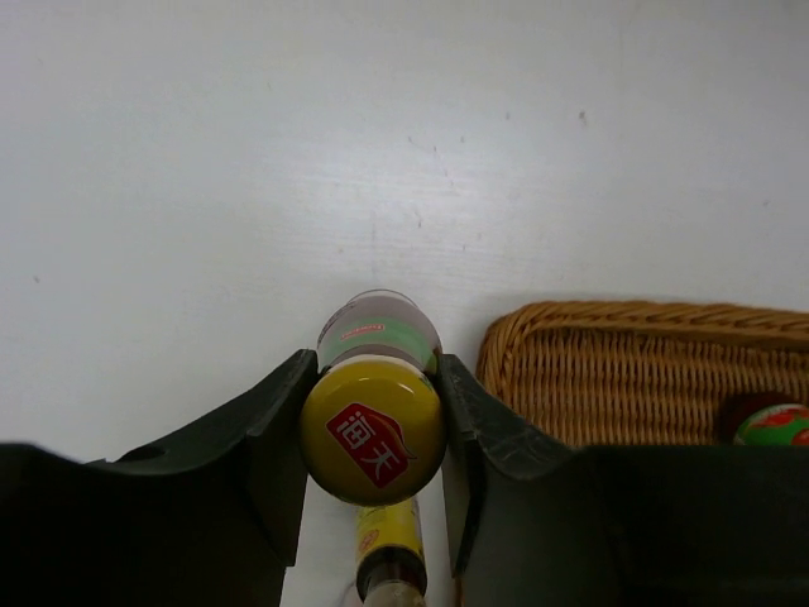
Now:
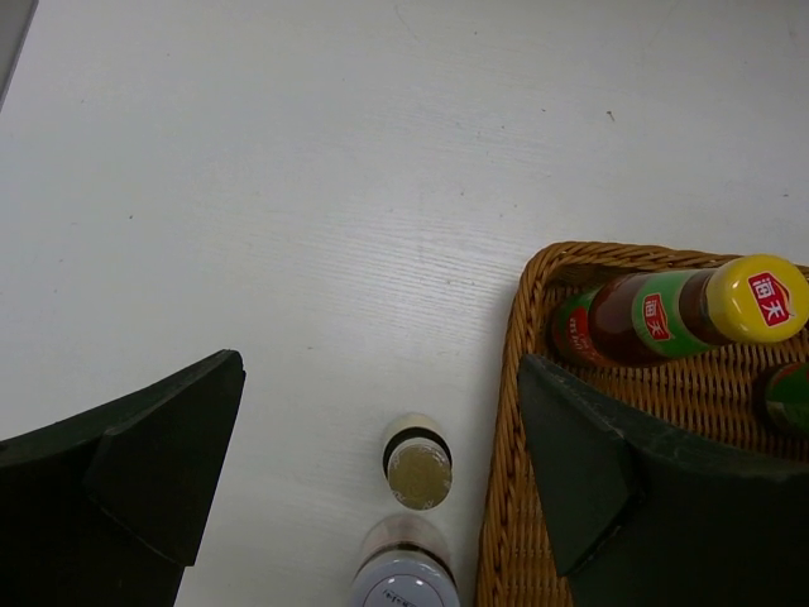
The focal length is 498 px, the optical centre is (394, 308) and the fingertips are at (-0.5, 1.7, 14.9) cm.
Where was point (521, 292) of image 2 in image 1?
[490, 359]
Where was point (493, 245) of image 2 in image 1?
[456, 283]
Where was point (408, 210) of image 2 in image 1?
[360, 249]
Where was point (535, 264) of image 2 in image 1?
[506, 330]
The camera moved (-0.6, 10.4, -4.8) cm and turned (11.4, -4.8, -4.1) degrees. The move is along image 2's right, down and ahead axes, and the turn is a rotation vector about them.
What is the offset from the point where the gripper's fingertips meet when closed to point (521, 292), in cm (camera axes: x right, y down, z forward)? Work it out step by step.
In image 1: (490, 359)
Lens distortion: small
Without the rotation = (490, 359) rotated by (-11.4, 4.8, 4.1) degrees = (532, 474)
Disparity in y = 474 - 292 = 182 px
Pixels from centre = 474 - 308 = 166 px
Depth = (focal length * move down - pixels from centre * move ahead) / disparity = (498 * 10.4 - 166 * (-4.8)) / 182 = (5179.2 - (-796.8)) / 182 = 5976 / 182 = 32.8 cm
Right of the camera = (x - centre x) * depth / focal length = (521 - 394) * 32.8 / 498 = 8.4 cm
Down from the camera = (y - centre y) * depth / focal length = (292 - 308) * 32.8 / 498 = -1.1 cm
From the fingertips = (right, down, depth) - fingertips = (8.4, -1.1, 32.8) - (-0.5, 1.7, 14.9) = (8.9, -2.8, 17.9) cm
Between the fingers? no
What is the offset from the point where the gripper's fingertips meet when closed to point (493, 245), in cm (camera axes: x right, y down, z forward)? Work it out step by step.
In image 1: (456, 283)
Lens distortion: small
Without the rotation = (456, 283) rotated by (-11.4, 4.8, 4.1) degrees = (498, 389)
Disparity in y = 389 - 245 = 144 px
Pixels from centre = 389 - 308 = 81 px
Depth = (focal length * move down - pixels from centre * move ahead) / disparity = (498 * 10.4 - 81 * (-4.8)) / 144 = (5179.2 - (-388.8)) / 144 = 5568 / 144 = 38.7 cm
Right of the camera = (x - centre x) * depth / focal length = (493 - 394) * 38.7 / 498 = 7.7 cm
Down from the camera = (y - centre y) * depth / focal length = (245 - 308) * 38.7 / 498 = -4.9 cm
From the fingertips = (right, down, depth) - fingertips = (7.7, -4.9, 38.7) - (-0.5, 1.7, 14.9) = (8.2, -6.6, 23.8) cm
Between the fingers? no
